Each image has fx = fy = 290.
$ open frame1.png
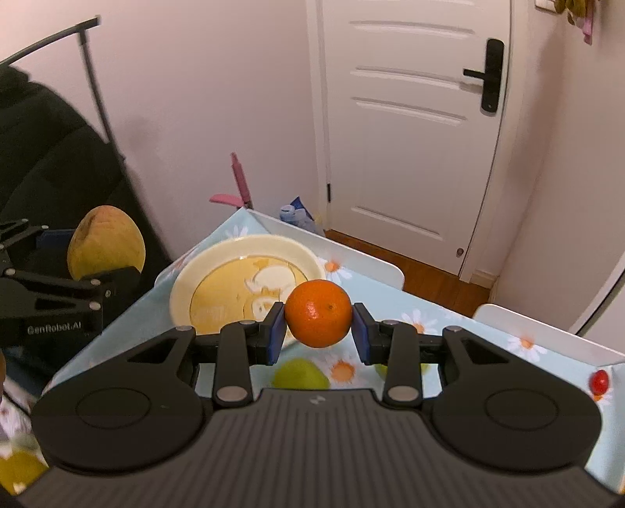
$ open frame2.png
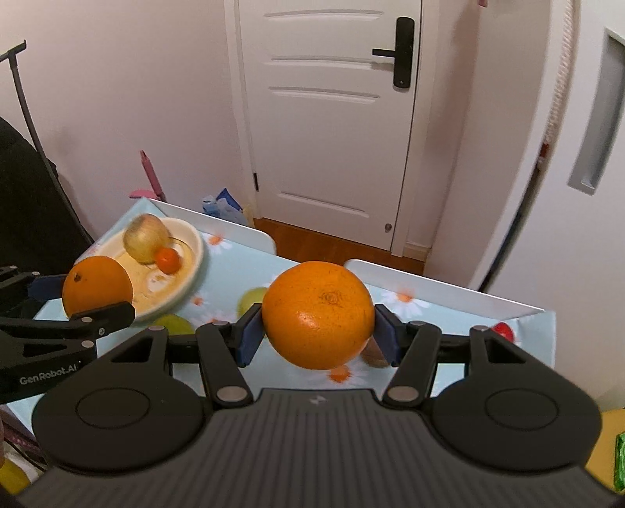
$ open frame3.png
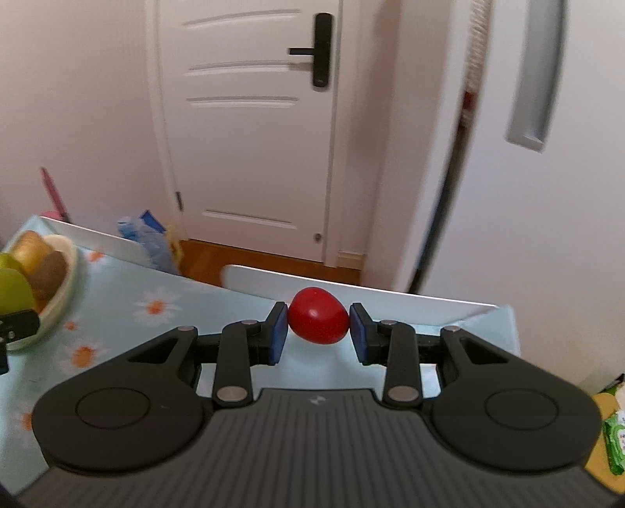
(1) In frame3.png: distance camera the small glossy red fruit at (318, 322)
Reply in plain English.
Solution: 0.131 meters, roughly.
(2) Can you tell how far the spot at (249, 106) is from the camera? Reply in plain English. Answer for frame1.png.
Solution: Close to 0.950 meters.
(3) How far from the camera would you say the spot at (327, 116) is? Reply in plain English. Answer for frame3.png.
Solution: Somewhere near 0.975 meters.
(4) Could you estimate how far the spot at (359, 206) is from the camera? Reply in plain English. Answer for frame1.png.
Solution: I'd estimate 1.452 meters.
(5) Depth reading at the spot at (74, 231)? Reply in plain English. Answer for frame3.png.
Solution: About 0.295 meters.
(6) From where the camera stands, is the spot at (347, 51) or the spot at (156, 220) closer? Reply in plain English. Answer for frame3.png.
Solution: The spot at (347, 51) is nearer.
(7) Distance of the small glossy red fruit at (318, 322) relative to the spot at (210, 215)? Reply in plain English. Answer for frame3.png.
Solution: Around 1.362 meters.
